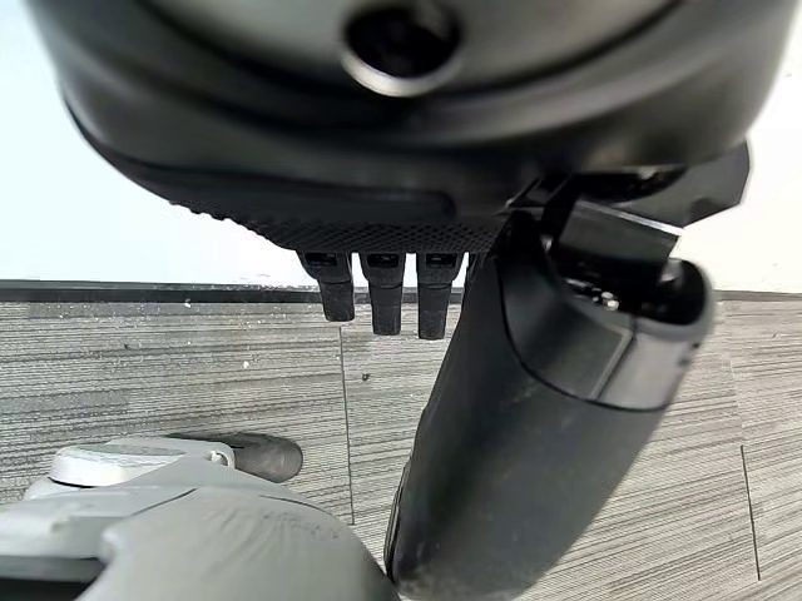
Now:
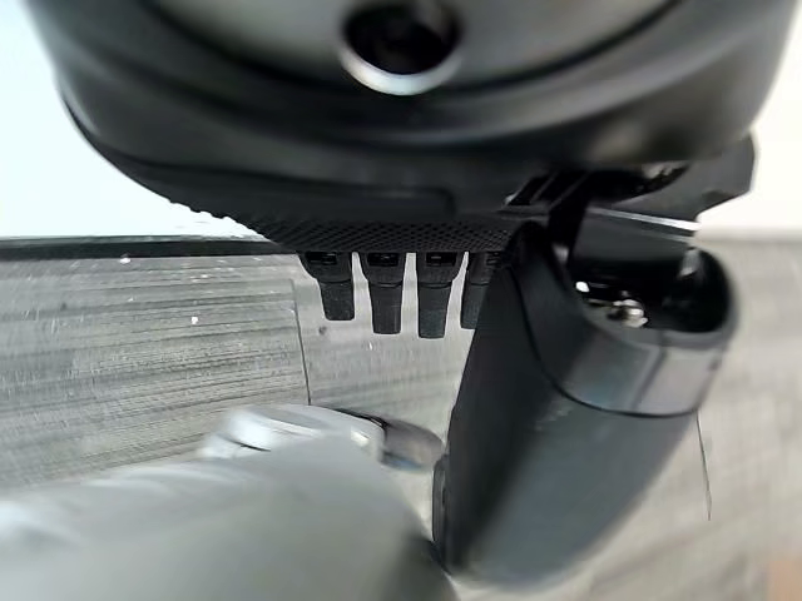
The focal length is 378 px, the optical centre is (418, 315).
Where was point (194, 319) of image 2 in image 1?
[246, 364]
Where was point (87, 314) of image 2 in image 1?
[146, 355]
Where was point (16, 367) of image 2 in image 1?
[76, 404]
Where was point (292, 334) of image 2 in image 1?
[336, 381]
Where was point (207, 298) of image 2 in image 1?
[259, 343]
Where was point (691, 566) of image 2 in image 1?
out of view
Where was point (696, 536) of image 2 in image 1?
out of view
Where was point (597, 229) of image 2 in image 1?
on the gripper
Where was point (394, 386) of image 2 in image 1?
hidden
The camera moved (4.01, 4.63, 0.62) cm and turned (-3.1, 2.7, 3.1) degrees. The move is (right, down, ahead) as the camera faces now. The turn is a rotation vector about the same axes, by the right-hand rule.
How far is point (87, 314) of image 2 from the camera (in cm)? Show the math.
Same point in image 1: (146, 355)
Lens distortion: small
With the camera's turn undone = (146, 355) rotated by (3.1, -2.7, -3.1) degrees = (122, 351)
Disparity in y = 351 - 314 = 37 px
Pixels from centre = 351 - 315 = 36 px
Depth = (focal length * move down - pixels from centre * move ahead) / disparity = (378 * 4.63 - 36 * 0.62) / 37 = (1750.14 - 22.32) / 37 = 1727.82 / 37 = 46.7 cm
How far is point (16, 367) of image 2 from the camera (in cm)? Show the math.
Same point in image 1: (76, 404)
Lens distortion: small
With the camera's turn undone = (76, 404) rotated by (3.1, -2.7, -3.1) degrees = (52, 405)
Disparity in y = 405 - 367 = 38 px
Pixels from centre = 405 - 315 = 90 px
Depth = (focal length * move down - pixels from centre * move ahead) / disparity = (378 * 4.63 - 90 * 0.62) / 38 = (1750.14 - 55.8) / 38 = 1694.34 / 38 = 44.6 cm
